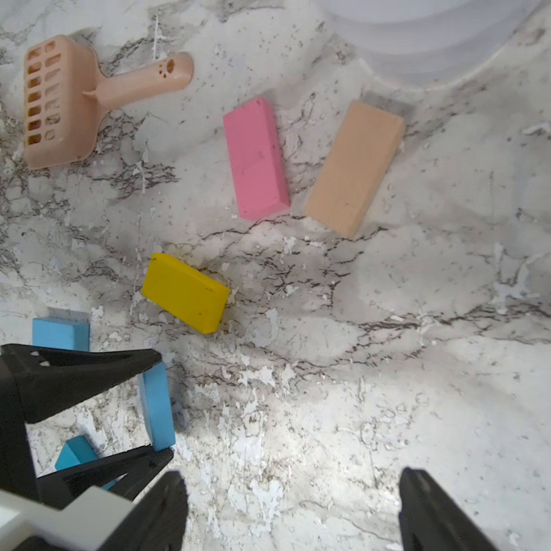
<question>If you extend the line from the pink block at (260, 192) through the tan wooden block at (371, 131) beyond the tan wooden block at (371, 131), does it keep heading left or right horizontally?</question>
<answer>right</answer>
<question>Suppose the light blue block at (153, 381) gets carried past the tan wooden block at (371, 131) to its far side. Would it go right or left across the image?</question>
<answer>right</answer>
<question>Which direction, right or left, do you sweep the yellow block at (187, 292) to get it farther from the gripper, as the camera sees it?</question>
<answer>left</answer>
